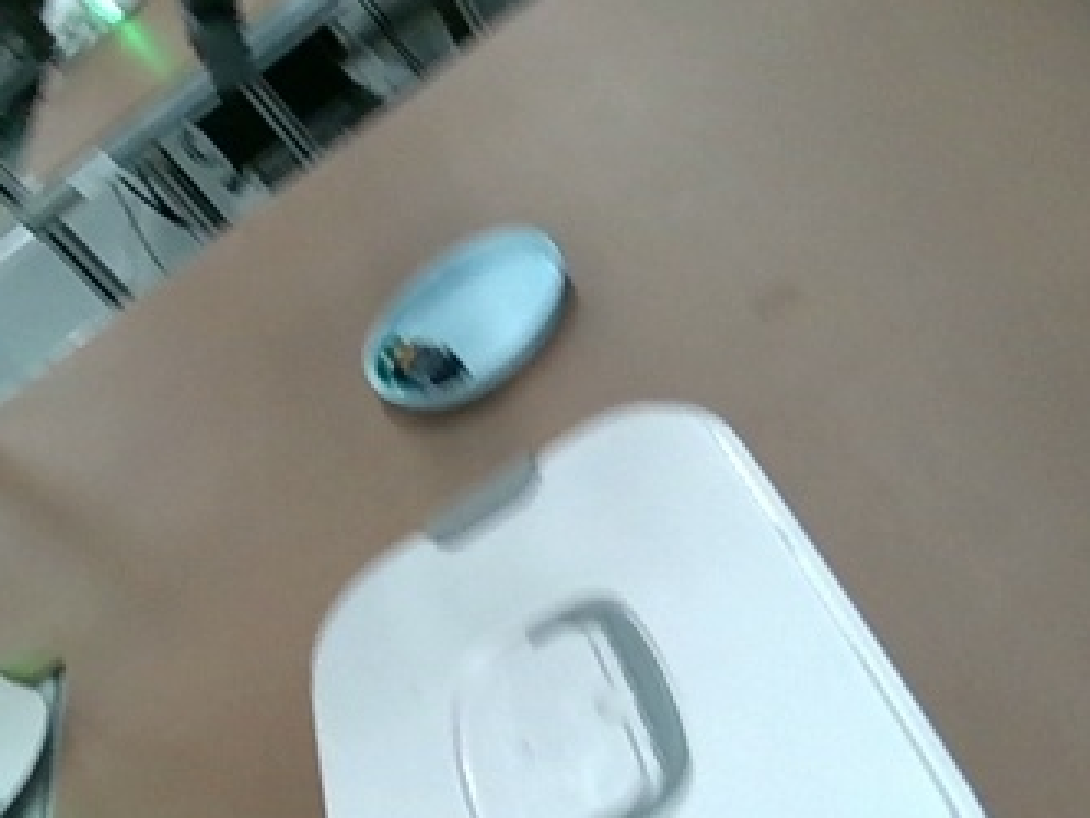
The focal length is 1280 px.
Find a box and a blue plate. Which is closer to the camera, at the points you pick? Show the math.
Box: at (694, 737), depth: about 46.8 cm
Blue plate: at (464, 320), depth: about 100.7 cm
Compare the depths: 46.8 < 100.7
Closer to the camera: box
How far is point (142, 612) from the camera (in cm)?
105.5
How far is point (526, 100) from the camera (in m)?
1.227
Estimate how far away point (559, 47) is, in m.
1.256
